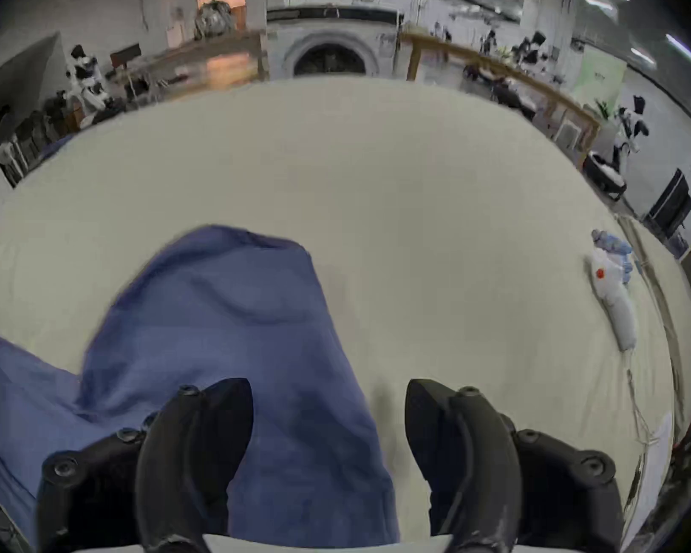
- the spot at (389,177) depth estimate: 10.2 inches
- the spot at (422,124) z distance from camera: 14.3 inches
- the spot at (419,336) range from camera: 6.6 inches
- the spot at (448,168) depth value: 11.2 inches
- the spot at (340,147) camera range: 11.5 inches
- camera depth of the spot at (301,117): 13.6 inches
